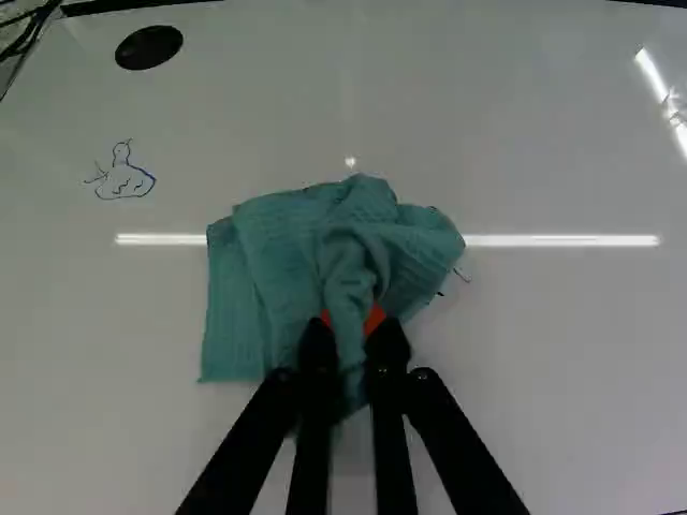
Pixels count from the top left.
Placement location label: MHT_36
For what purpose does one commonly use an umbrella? An umbrella is commonly used to keep a person dry in the rain.
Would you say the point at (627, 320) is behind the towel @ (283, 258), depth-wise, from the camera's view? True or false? true
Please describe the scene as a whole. A glossy, light-coloured surface fills most of the view and reflects bright strips of light. A bunched piece of fabric lies near the centre, where dark gripper fingers reach in from the bottom edge. A small line drawing and a dark oval shape appear towards the upper left.
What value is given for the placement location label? The placement location label is MHT_36.
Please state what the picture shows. The picture shows a black gripper with orange-red tips at a crumpled teal cloth on a glossy white surface.
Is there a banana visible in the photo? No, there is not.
